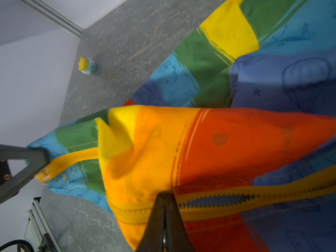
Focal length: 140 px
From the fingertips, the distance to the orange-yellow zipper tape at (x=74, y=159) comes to 133 millimeters.
